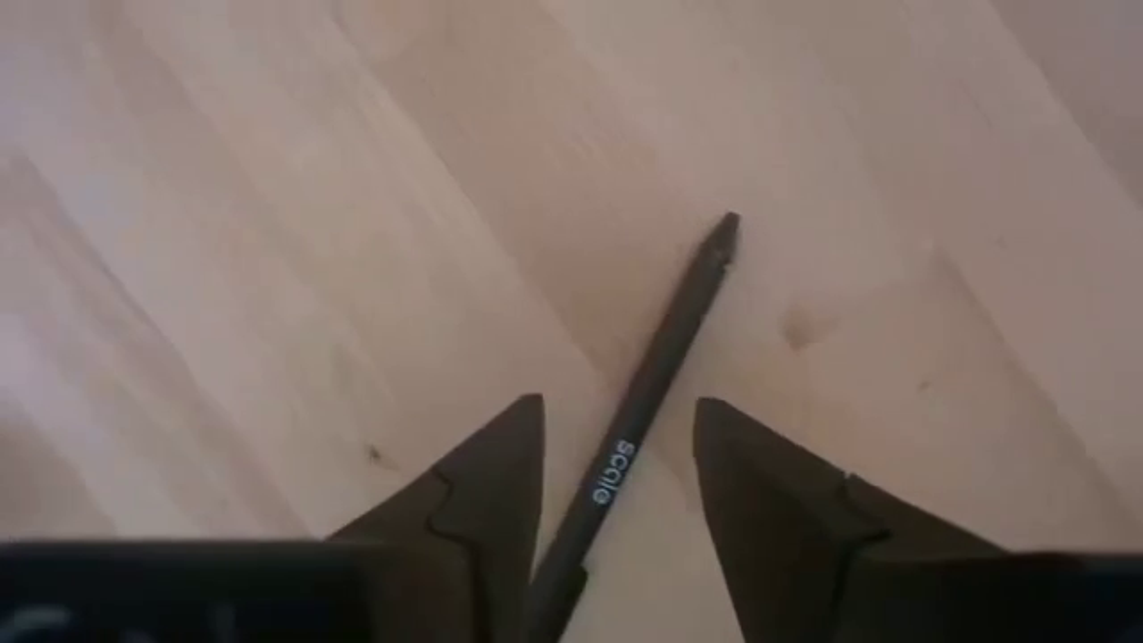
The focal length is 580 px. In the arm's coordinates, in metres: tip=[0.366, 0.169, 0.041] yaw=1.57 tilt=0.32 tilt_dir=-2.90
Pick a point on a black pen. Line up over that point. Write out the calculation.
Black pen: at (645, 397)
Where the gripper would land: (624, 378)
Error right in the picture ≈ 0.006 m
Error up in the picture ≈ -0.004 m
Picture right, in the arm's axes = (cos(yaw), sin(yaw)) = (cos(1.57), sin(1.57)) = (0.001, 1.000)
Picture up, in the arm's axes = (-sin(yaw), cos(yaw)) = (-1.000, 0.001)
Move = error right × picture right + error up × picture up = 0.006 × (0.001, 1.000) + (-0.004) × (-1.000, 0.001) = (0.004, 0.006) m
New position = tip + move = (0.366, 0.169) + (0.004, 0.006) = (0.370, 0.175) m
Distance to move = √(0.004² + 0.006²) = 0.007 m
Lined up to begin with (within 0.02 m)? 0.007 < 0.02, so yes
